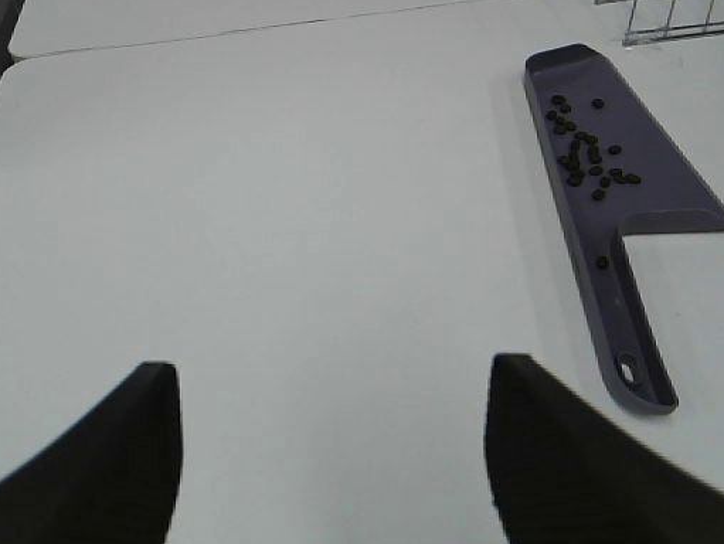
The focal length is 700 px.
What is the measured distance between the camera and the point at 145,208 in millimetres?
524

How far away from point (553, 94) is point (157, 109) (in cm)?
34.2

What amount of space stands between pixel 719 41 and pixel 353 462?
50.8 centimetres

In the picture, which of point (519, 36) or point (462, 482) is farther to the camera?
point (519, 36)

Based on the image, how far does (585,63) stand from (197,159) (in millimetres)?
344

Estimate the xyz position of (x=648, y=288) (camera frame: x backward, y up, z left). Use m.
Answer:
(-0.458, -0.010, -0.181)

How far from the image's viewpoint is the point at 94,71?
2.123 ft

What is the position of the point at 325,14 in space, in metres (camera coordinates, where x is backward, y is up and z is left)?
(-0.693, 0.260, 0.037)

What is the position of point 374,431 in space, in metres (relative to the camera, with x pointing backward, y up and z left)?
(-0.399, -0.089, -0.007)

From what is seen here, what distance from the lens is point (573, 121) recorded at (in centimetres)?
56.8

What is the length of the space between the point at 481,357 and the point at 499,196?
142 millimetres

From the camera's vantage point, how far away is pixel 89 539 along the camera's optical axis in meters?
0.080

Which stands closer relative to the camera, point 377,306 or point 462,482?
point 462,482

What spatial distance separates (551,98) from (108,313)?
391mm

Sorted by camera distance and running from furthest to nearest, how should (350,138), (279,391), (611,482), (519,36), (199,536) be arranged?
(519,36) > (350,138) > (279,391) > (199,536) > (611,482)

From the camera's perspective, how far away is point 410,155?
0.551 metres

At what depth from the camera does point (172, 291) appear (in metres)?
0.471

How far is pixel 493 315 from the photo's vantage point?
1.469ft

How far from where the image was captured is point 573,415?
0.098 m

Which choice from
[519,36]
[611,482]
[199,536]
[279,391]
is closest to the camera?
[611,482]

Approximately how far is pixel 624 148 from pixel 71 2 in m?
0.586

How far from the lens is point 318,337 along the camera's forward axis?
0.442 meters

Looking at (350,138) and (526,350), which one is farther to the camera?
(350,138)
